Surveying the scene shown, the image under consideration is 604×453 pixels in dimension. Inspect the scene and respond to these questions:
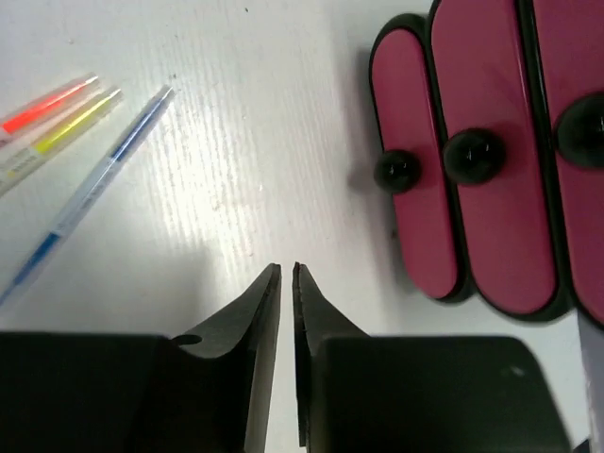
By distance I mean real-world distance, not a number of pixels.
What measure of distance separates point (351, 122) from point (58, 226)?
196 mm

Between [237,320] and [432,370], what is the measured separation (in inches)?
2.56

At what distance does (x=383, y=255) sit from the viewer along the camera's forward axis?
281 mm

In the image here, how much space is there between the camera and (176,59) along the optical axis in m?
0.22

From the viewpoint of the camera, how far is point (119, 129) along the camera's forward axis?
0.674 ft

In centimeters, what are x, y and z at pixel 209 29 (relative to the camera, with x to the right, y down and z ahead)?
(-5.7, -12.5, 22.5)

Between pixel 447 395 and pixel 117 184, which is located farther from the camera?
pixel 117 184

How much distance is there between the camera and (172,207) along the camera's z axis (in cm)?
21.8

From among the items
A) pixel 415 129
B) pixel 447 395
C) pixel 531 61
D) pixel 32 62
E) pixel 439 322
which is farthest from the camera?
pixel 439 322

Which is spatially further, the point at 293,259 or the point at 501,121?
the point at 293,259

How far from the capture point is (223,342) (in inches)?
2.95

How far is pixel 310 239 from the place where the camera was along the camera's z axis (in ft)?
0.84

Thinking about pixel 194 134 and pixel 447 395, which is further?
pixel 194 134

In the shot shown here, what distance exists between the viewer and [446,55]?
204 mm

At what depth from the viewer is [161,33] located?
214mm

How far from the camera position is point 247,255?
0.24 metres

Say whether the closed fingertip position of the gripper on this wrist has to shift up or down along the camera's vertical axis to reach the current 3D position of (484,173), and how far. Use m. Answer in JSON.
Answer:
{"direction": "up", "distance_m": 0.046}

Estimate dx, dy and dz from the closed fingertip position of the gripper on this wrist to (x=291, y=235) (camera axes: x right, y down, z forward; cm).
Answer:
(-0.1, -1.4, 10.0)

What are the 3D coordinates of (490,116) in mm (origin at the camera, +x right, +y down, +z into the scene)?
(97, -60, 190)

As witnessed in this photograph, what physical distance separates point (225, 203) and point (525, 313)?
0.605 feet

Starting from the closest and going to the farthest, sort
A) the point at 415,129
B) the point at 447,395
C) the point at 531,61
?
1. the point at 447,395
2. the point at 531,61
3. the point at 415,129

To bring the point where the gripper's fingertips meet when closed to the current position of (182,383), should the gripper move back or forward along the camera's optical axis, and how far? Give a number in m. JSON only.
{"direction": "back", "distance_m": 0.103}

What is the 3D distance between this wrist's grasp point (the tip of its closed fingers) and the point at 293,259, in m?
0.10

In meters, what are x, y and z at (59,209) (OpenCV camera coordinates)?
(-0.128, -0.012, 0.194)

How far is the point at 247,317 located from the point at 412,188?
18.4cm

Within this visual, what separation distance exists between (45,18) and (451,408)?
0.25 m

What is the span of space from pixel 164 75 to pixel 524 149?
0.20m
